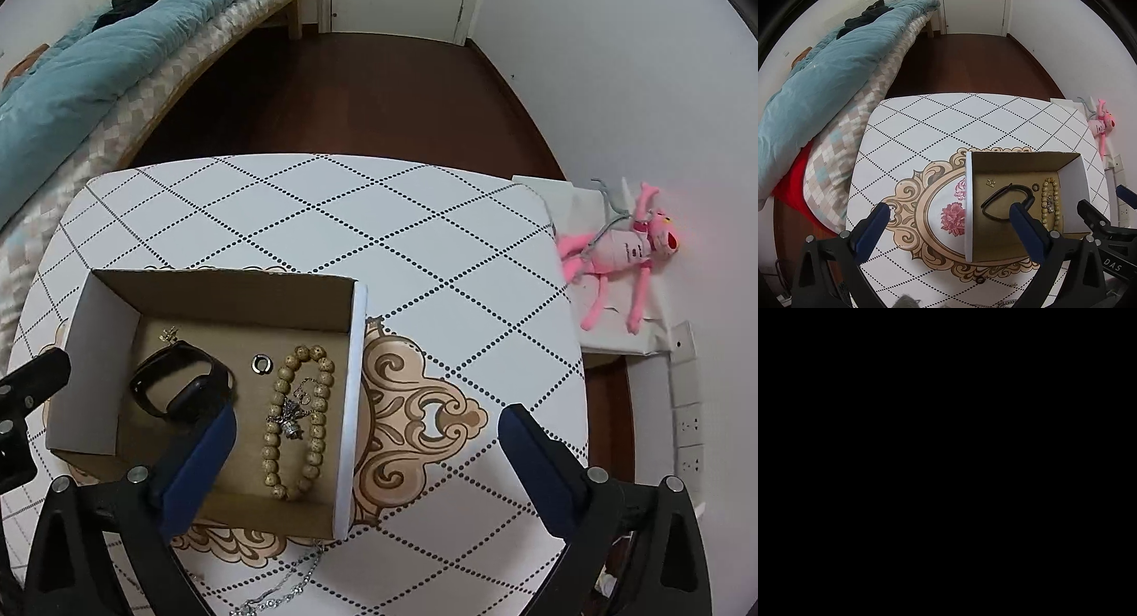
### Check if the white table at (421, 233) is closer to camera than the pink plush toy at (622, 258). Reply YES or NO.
YES.

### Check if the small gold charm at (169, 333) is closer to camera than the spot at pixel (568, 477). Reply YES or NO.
NO.

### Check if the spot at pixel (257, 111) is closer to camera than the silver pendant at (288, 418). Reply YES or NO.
NO.

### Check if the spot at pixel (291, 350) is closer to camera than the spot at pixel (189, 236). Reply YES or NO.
YES.

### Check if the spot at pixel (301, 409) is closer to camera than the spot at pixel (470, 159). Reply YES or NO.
YES.

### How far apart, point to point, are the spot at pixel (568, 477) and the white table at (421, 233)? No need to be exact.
The segment joining the spot at pixel (568, 477) and the white table at (421, 233) has a length of 0.21 meters.

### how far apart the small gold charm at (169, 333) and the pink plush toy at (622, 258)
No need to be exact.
The small gold charm at (169, 333) and the pink plush toy at (622, 258) sit about 0.74 meters from each other.

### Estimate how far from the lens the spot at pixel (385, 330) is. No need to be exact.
The spot at pixel (385, 330) lies at roughly 0.21 meters from the camera.

